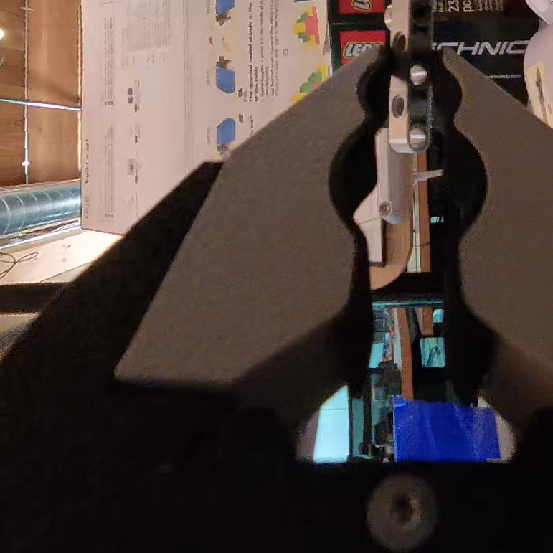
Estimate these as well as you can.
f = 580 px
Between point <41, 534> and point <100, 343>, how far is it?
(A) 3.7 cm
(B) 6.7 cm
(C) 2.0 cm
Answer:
(C)
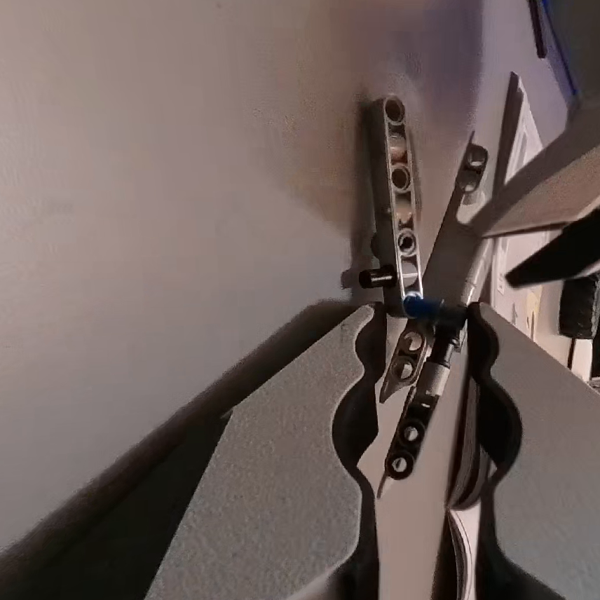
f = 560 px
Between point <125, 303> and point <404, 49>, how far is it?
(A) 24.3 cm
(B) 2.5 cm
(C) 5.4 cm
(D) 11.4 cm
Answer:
(D)
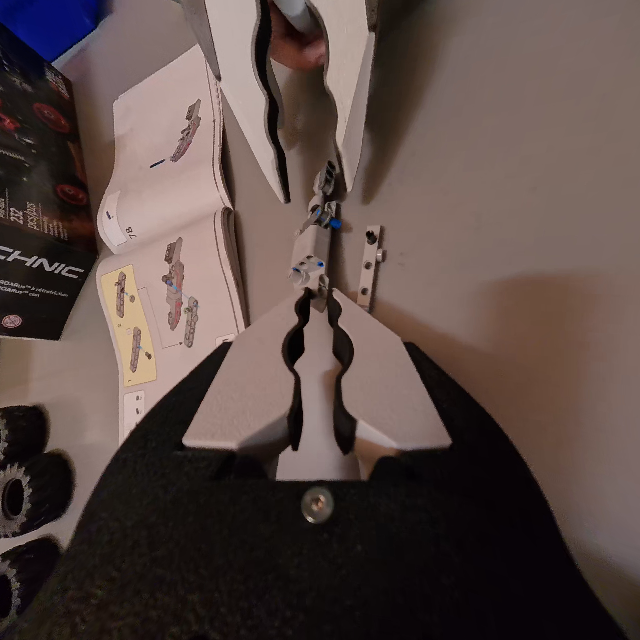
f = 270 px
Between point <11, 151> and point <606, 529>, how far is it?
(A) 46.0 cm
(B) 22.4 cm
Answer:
(A)
